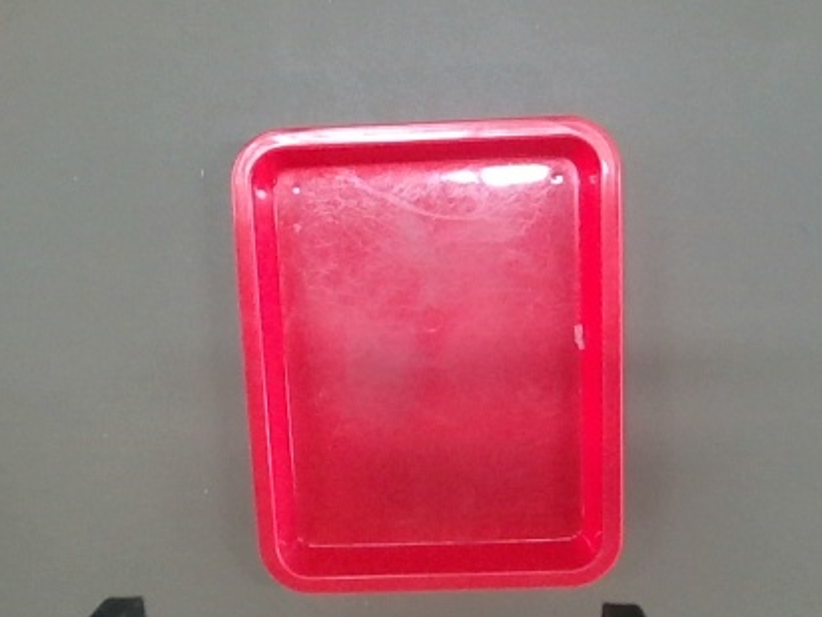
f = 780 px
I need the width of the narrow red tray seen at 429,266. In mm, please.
264 millimetres
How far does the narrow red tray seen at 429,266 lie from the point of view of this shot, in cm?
56 centimetres
